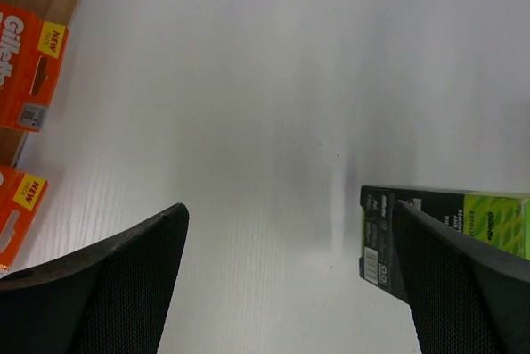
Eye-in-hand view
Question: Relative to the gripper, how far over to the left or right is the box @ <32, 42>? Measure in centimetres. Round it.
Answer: 22 to the left

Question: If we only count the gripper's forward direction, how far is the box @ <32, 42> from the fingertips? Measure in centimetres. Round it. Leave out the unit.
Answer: 19

